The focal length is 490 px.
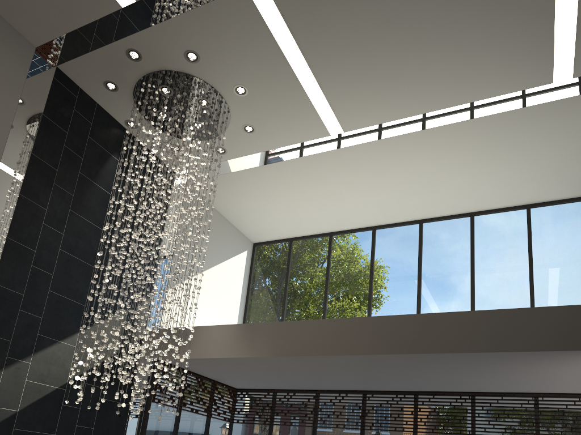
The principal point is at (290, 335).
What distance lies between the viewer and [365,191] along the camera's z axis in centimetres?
813

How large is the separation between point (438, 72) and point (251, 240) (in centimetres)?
532

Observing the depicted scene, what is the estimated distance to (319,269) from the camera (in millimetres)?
9454

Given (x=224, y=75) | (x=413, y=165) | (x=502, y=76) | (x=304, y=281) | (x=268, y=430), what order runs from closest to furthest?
1. (x=502, y=76)
2. (x=224, y=75)
3. (x=413, y=165)
4. (x=268, y=430)
5. (x=304, y=281)

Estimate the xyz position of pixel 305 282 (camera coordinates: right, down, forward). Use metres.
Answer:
(0.29, -1.02, 9.51)

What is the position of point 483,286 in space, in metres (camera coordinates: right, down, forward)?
(3.13, -0.78, 7.96)

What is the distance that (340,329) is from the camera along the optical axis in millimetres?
6265

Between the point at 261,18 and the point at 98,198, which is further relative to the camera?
the point at 98,198

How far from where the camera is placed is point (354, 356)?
6.13 metres

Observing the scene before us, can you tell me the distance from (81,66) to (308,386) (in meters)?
5.62

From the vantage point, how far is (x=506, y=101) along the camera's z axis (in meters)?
5.99

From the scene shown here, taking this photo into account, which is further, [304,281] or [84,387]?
[304,281]

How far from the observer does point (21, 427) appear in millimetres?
5566

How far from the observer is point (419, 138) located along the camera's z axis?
6775 mm

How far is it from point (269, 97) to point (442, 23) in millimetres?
2235

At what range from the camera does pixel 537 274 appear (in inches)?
301

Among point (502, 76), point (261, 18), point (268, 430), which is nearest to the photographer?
point (261, 18)

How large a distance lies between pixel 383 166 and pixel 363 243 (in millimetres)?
1956

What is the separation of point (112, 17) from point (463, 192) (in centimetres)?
548

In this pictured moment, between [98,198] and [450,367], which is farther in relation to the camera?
[98,198]

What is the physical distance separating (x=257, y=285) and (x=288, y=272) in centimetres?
72

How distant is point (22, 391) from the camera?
5596mm

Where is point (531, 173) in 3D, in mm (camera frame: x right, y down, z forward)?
(3573, -2398, 7240)
